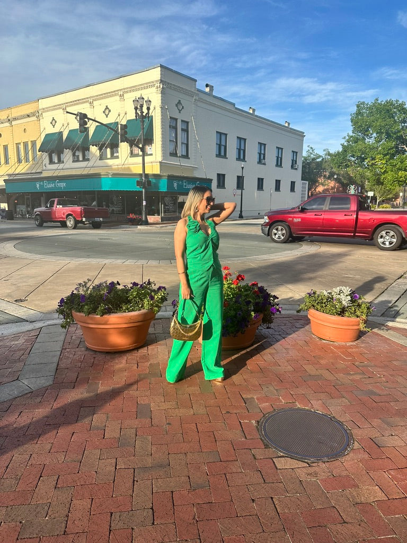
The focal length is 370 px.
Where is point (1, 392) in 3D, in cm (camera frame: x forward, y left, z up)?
(340, 184, -110)

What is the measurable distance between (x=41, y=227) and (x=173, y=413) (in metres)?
25.0

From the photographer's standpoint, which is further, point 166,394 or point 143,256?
point 143,256

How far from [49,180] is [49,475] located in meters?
33.3

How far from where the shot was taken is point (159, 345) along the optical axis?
15.0 feet

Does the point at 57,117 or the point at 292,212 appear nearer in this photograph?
the point at 292,212

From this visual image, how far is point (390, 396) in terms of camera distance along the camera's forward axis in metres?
3.41

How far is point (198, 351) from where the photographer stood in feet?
14.5

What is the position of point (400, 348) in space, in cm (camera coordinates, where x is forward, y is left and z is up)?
(457, -242, -94)

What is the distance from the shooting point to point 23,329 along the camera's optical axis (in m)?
5.07

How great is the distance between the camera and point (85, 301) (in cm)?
423

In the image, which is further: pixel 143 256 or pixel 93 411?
pixel 143 256

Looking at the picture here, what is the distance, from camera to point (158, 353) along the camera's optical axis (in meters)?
4.32

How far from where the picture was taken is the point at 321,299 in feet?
16.0

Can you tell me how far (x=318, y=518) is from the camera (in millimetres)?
2098

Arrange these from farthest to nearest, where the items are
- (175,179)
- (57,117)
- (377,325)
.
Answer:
(57,117) → (175,179) → (377,325)

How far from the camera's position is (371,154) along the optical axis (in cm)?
5150

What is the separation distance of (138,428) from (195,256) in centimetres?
149

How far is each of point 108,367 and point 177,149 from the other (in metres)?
28.5

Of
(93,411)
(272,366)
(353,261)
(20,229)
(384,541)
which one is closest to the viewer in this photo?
(384,541)

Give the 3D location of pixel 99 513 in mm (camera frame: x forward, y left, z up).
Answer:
(2125, 593, -1375)

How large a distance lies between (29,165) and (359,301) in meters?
40.6

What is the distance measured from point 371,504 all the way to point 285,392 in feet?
4.32
